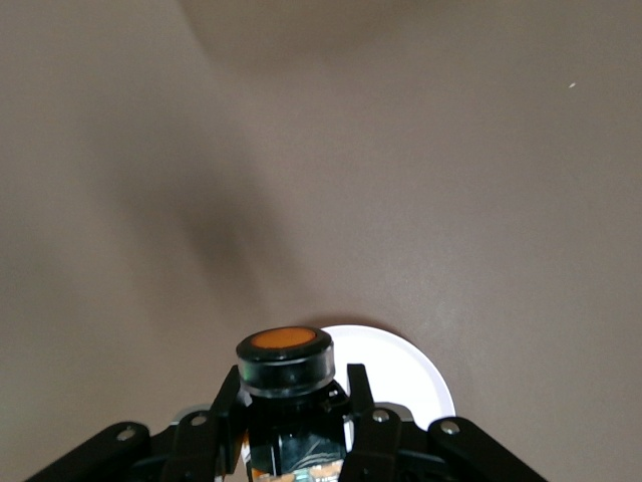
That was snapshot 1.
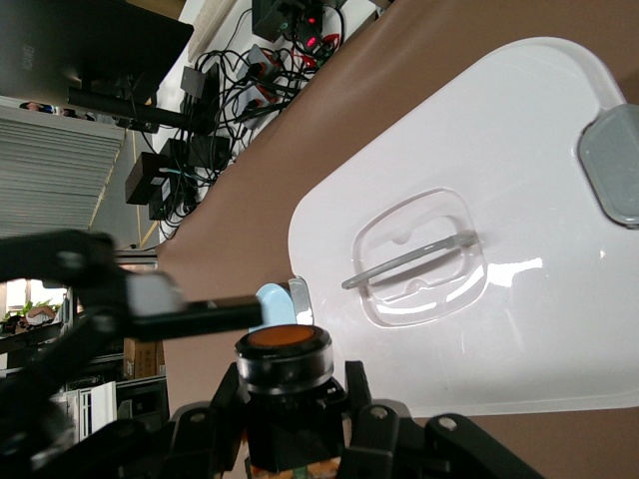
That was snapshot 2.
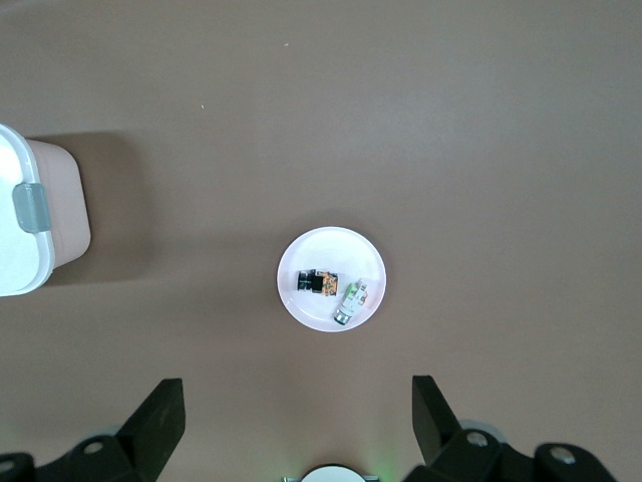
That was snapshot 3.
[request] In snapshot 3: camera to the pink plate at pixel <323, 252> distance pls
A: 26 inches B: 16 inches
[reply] A
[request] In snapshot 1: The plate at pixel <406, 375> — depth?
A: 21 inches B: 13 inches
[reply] B
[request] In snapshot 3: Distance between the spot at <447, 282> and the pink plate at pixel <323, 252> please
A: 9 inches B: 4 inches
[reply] A
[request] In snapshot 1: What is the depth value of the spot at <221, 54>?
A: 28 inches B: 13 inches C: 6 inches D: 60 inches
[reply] B
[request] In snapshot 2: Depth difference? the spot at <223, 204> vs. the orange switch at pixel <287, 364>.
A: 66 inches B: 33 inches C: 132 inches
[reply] B
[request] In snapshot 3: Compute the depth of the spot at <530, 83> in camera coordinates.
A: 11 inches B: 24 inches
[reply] B
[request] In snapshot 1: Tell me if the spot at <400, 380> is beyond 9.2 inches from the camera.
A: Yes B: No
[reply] A
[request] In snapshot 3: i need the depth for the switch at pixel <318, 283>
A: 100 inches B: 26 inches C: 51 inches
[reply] B
